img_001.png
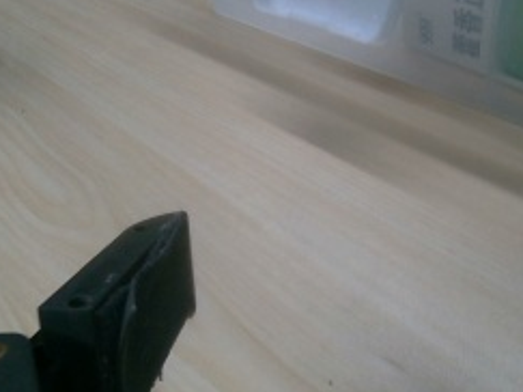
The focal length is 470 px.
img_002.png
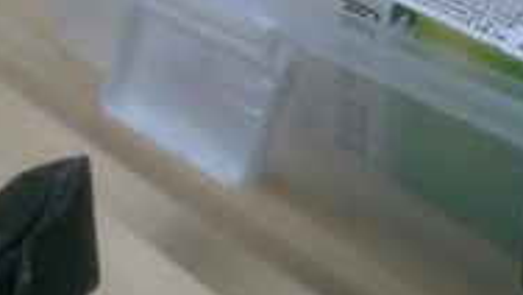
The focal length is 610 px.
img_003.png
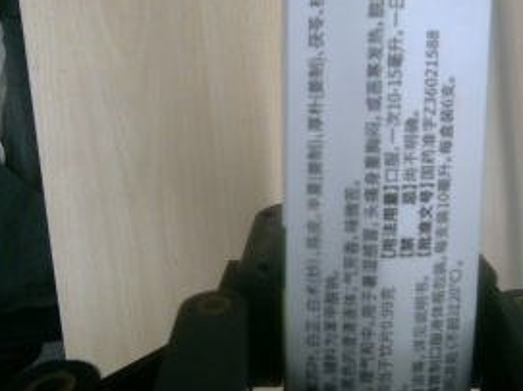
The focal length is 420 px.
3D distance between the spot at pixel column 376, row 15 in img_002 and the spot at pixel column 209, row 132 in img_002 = 65mm
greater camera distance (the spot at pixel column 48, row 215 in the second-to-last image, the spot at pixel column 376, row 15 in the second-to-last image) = the spot at pixel column 376, row 15 in the second-to-last image
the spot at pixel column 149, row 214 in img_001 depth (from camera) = 222mm
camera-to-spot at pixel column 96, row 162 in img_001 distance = 256mm
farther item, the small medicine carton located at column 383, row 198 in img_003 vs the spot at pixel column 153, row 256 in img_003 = the spot at pixel column 153, row 256 in img_003
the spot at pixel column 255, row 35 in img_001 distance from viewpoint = 291mm
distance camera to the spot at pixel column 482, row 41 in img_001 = 182mm
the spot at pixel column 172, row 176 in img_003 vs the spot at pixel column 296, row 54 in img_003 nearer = the spot at pixel column 296, row 54 in img_003
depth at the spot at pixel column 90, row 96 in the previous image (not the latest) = 304mm
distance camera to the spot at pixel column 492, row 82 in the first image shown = 193mm
